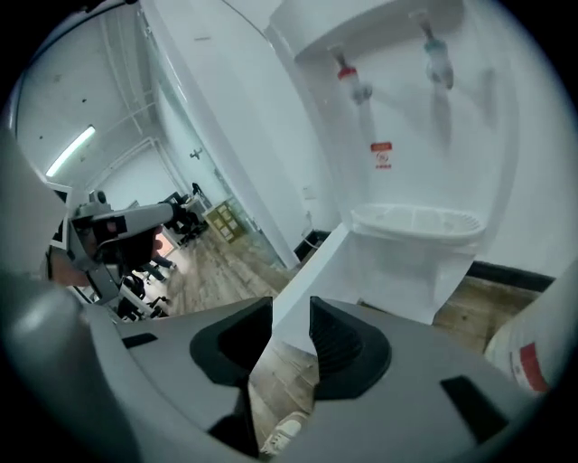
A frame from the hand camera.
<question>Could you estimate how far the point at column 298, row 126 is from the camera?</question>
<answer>about 481 millimeters</answer>
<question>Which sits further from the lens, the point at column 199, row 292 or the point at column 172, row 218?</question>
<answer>the point at column 199, row 292</answer>
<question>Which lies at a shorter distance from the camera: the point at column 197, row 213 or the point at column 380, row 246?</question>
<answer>the point at column 380, row 246</answer>
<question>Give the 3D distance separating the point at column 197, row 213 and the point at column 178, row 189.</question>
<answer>about 1018 millimeters</answer>
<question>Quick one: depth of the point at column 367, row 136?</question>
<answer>about 178 millimeters</answer>
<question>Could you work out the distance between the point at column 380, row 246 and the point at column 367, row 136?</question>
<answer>about 242 millimeters</answer>
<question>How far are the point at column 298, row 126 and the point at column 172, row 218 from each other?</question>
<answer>about 565 millimeters</answer>
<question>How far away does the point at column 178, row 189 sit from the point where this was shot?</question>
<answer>about 3163 millimeters</answer>
